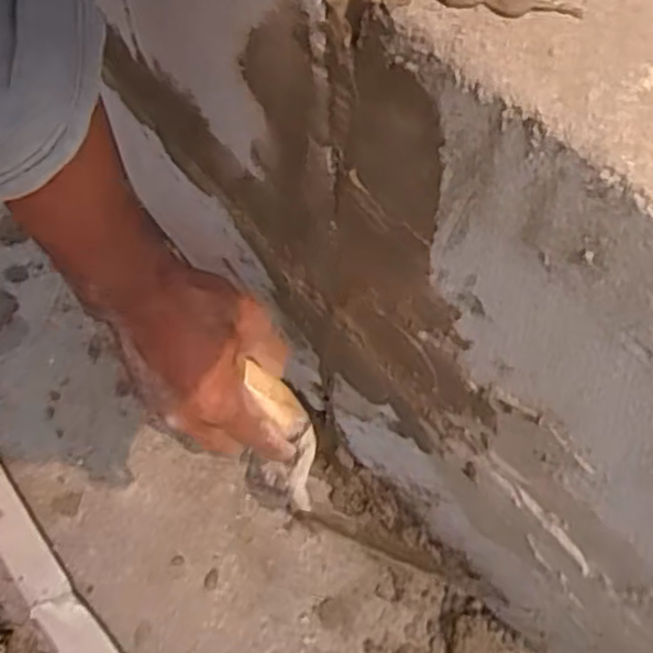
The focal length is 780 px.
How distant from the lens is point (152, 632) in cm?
54.9

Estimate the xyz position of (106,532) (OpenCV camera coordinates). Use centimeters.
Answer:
(-16.5, 15.2, 58.3)

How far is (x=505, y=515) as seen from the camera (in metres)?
0.40

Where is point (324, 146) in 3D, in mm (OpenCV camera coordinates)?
(-1, -75, 319)

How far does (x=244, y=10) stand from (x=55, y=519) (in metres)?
0.43

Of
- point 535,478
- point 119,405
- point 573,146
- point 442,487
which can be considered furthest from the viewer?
point 119,405

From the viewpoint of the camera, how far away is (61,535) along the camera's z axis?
58.0cm

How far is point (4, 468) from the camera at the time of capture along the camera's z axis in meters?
0.60

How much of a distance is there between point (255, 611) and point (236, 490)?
89 mm

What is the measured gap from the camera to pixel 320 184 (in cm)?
34.2

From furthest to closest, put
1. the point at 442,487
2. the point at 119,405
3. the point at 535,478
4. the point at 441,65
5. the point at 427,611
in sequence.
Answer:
the point at 119,405, the point at 427,611, the point at 442,487, the point at 535,478, the point at 441,65

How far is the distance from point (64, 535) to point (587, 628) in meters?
0.37

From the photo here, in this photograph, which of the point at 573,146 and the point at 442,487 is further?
the point at 442,487

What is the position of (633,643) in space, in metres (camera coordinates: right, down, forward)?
(0.132, 0.136, 0.362)

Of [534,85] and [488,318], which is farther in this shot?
[488,318]

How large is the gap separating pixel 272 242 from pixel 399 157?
0.557ft

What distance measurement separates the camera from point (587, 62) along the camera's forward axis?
8.74 inches

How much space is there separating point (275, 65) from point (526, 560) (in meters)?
0.27

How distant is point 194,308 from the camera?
1.367 ft

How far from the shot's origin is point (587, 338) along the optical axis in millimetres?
255

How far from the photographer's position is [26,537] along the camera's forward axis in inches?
22.13

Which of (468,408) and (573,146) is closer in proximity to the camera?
(573,146)

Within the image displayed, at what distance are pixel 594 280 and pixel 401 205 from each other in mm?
88
